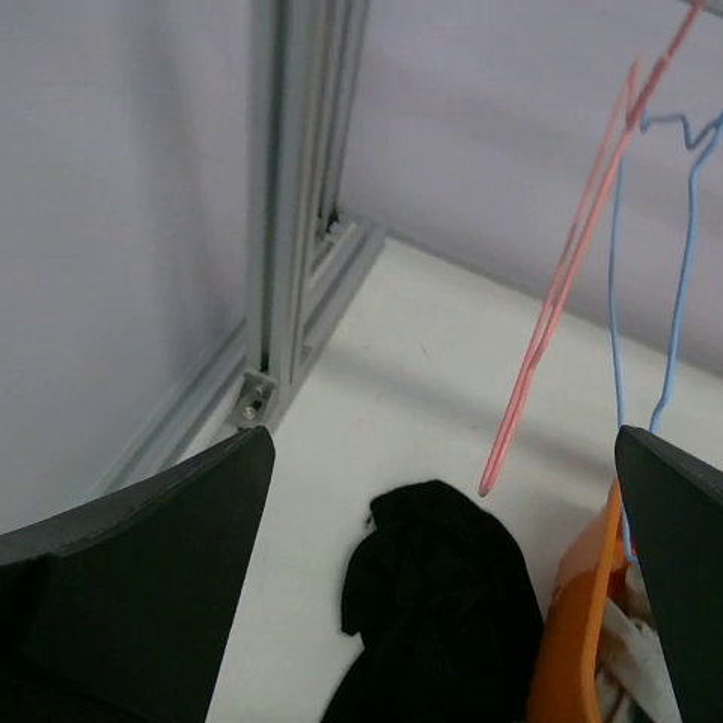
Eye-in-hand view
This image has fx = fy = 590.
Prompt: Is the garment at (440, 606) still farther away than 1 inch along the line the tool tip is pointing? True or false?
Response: True.

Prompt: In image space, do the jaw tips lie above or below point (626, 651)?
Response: Above.

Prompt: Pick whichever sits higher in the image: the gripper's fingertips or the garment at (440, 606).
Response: The gripper's fingertips.

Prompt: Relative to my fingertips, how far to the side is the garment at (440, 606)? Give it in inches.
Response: 0.2 inches left.

